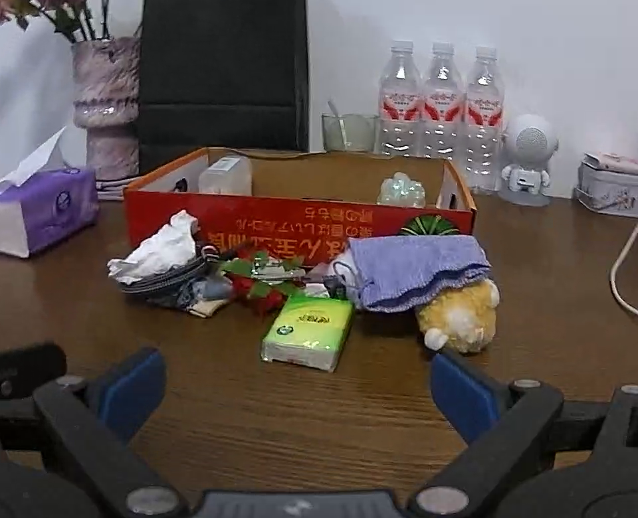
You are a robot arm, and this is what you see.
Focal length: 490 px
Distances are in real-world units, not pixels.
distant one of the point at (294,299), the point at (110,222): the point at (110,222)
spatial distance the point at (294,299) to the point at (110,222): 0.324 m
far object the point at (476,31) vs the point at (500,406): the point at (476,31)
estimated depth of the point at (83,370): 0.297 m
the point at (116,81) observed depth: 0.699 m
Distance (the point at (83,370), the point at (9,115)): 0.871 m
